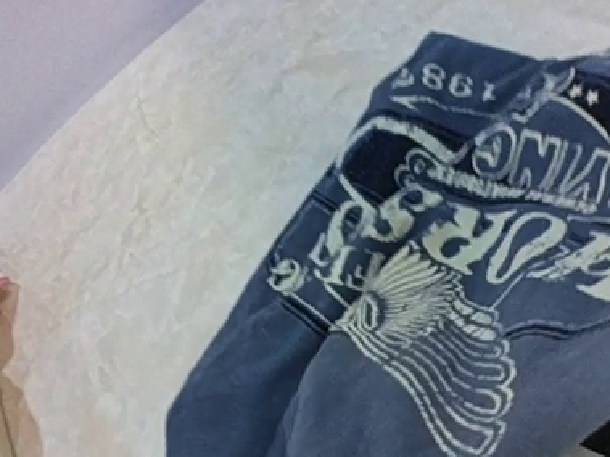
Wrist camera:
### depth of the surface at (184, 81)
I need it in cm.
about 45.6 centimeters

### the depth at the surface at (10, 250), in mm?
about 471 millimeters

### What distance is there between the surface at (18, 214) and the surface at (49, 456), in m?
about 0.259 meters

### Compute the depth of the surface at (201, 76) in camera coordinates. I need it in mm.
about 446 millimeters

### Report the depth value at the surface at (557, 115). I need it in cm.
about 22.8 centimeters

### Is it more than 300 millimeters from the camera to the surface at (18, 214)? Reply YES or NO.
YES

